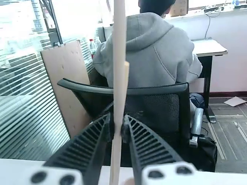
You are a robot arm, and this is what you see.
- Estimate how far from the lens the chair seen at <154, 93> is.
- 0.508 meters
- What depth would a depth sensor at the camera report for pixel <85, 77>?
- 1.443 meters
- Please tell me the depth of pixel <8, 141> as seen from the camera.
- 0.789 meters
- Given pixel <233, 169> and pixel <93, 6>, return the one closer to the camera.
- Pixel <233, 169>
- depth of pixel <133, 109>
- 0.662 meters
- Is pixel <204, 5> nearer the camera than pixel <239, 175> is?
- No
